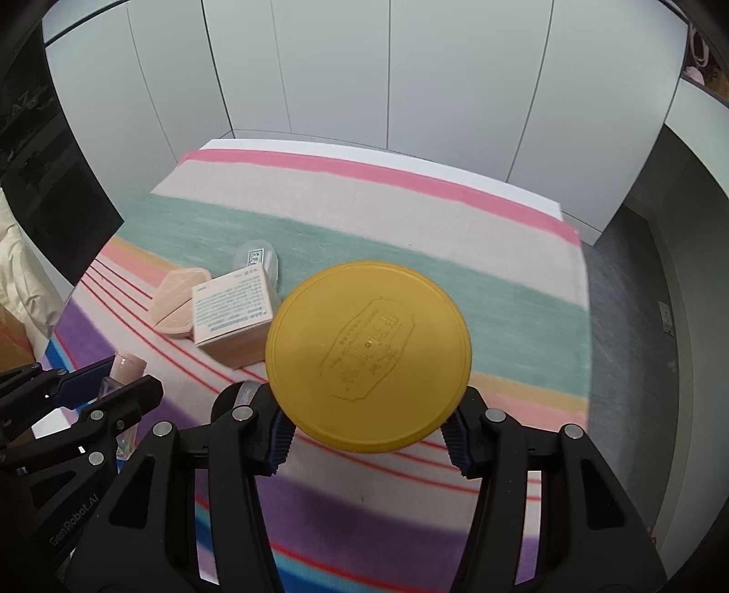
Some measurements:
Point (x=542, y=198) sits 28.3 centimetres from the camera.
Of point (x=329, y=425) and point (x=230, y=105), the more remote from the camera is point (x=230, y=105).
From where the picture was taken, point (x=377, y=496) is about 13.6 centimetres away.
